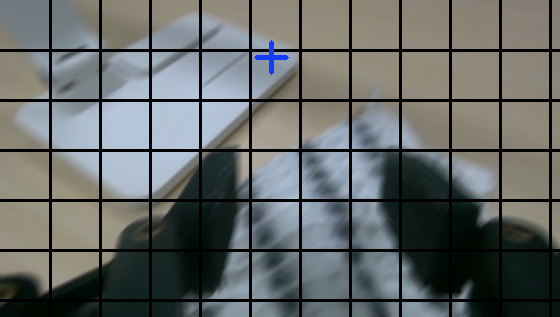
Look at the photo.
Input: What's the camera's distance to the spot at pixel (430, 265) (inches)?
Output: about 2.9 inches
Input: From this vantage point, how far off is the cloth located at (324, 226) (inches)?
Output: about 6.0 inches
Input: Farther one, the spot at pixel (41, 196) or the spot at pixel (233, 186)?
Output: the spot at pixel (41, 196)
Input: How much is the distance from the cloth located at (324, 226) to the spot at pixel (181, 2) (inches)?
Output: about 12.4 inches
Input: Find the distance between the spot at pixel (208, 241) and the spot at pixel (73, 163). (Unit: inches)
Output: about 5.9 inches
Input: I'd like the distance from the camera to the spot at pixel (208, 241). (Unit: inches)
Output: about 2.8 inches
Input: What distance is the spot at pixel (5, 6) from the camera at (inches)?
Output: about 6.8 inches
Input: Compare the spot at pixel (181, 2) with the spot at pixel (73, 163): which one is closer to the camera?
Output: the spot at pixel (73, 163)
